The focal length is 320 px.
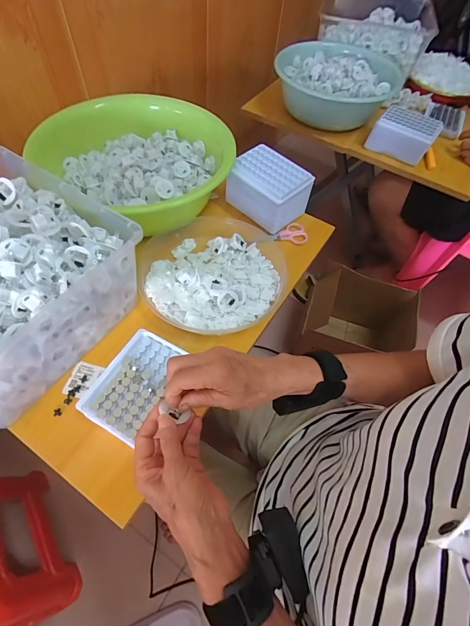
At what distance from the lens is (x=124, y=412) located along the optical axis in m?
0.370

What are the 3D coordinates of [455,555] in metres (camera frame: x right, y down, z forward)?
(0.113, 0.125, 0.160)

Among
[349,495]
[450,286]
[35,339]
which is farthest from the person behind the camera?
[450,286]

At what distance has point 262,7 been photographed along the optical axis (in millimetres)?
1031

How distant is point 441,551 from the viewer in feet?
0.549

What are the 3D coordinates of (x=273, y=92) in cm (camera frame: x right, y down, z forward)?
(8.9, -51.5, 76.5)

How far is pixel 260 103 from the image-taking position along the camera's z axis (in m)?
0.790

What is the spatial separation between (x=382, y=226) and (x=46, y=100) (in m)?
0.966

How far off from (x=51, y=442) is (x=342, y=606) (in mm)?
352

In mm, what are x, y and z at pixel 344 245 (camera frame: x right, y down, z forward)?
(448, -273, 1325)

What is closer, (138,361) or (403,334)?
(138,361)

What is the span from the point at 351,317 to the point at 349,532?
0.910 meters

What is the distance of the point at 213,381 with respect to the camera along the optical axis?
0.297 metres

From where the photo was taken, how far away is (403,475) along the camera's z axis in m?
0.215

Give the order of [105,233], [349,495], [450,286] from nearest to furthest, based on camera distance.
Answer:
[349,495] → [105,233] → [450,286]

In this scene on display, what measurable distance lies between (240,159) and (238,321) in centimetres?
30.1

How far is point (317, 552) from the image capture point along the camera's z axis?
24.7 cm

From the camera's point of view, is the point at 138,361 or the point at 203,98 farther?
the point at 203,98

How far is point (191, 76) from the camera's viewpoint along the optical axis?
100.8 centimetres

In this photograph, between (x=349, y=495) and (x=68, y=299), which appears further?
(x=68, y=299)

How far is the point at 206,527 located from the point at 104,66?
91.9cm

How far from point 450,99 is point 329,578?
120.3 centimetres

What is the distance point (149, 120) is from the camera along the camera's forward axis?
0.636 meters
